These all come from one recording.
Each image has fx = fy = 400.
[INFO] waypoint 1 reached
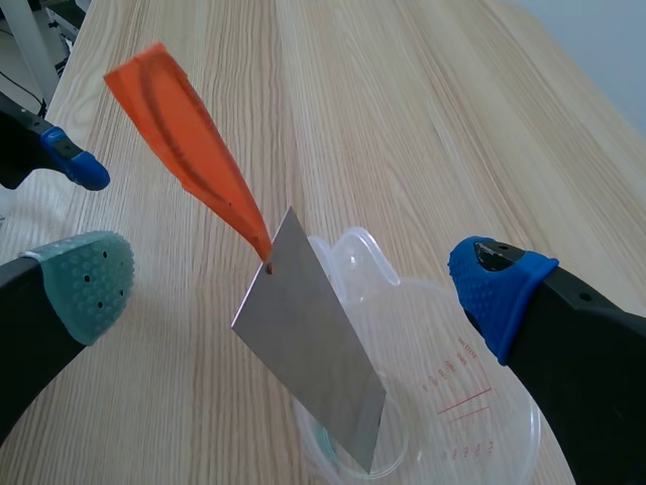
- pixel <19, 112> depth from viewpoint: 19 centimetres.
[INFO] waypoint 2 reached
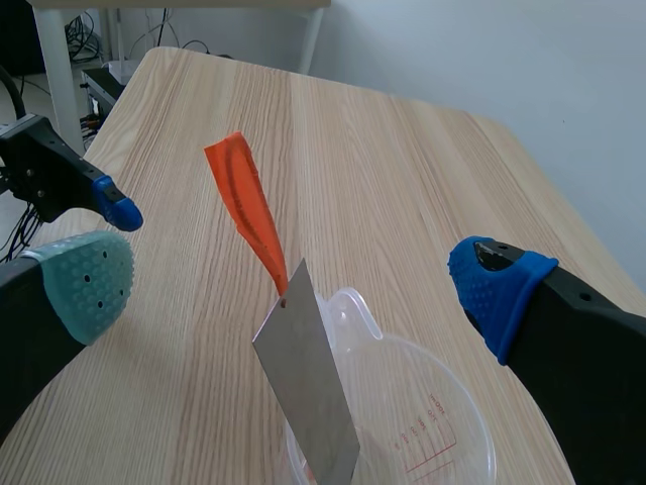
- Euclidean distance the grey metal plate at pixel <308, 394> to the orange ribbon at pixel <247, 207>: 9 centimetres.
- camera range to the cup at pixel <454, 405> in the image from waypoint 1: 20 centimetres.
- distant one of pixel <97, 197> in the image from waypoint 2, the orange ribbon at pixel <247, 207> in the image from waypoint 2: Pixel <97, 197> in the image from waypoint 2.
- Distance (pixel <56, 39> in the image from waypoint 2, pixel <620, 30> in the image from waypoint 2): 102 centimetres.
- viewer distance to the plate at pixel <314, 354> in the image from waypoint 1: 15 centimetres.
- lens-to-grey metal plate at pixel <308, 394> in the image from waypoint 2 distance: 17 centimetres.
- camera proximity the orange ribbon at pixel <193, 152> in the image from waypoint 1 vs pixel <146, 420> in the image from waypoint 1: The orange ribbon at pixel <193, 152> in the image from waypoint 1.
